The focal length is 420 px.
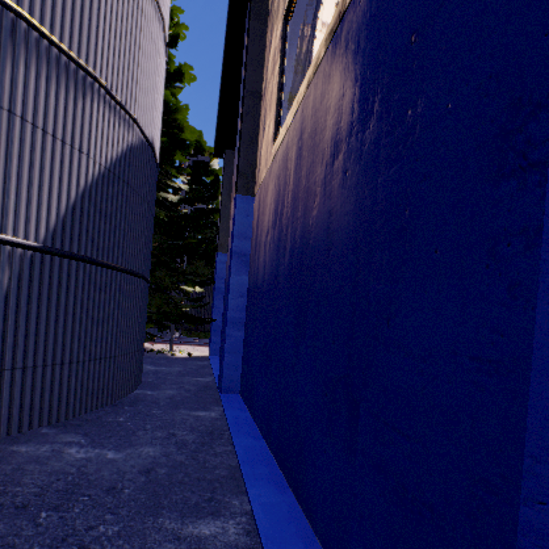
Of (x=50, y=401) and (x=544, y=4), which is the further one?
(x=50, y=401)

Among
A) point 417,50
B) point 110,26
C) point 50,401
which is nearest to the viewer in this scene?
point 417,50

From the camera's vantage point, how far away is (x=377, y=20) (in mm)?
3526

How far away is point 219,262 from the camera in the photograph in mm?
20719

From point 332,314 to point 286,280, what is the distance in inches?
87.9

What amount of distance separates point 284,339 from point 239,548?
2.81 meters

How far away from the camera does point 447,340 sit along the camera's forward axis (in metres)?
1.16

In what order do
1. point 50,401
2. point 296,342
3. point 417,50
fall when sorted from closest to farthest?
point 417,50 < point 296,342 < point 50,401

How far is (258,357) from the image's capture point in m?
7.92

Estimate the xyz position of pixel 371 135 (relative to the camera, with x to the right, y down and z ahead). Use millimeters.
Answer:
(750, -1036, 3362)

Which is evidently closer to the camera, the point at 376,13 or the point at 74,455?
the point at 376,13

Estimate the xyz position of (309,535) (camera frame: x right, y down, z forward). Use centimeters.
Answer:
(32, 239, 355)

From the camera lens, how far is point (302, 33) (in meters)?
7.35

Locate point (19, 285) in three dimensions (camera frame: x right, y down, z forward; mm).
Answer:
(-3684, 212, 6285)

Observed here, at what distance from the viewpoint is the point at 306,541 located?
11.3 ft

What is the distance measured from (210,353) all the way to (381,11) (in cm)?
1815

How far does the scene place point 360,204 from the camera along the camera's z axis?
3411 millimetres

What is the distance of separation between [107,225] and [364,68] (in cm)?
608

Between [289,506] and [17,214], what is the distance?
5.44 metres

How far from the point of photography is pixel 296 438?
4.56 metres

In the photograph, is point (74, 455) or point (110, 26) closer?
point (74, 455)

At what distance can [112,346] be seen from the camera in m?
8.55

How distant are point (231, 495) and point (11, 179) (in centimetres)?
522
